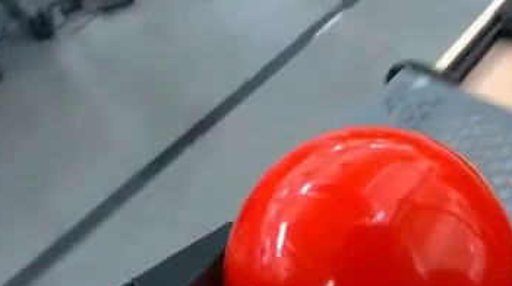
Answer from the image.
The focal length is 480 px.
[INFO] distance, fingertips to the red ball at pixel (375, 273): 4.2 centimetres
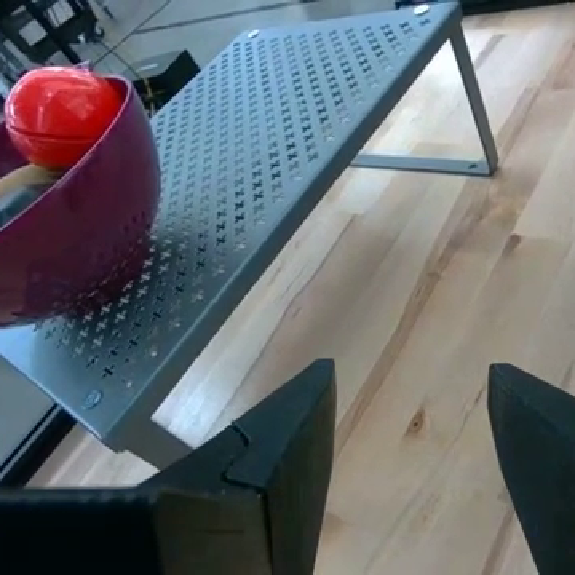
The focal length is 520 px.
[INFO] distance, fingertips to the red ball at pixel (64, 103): 22.9 centimetres
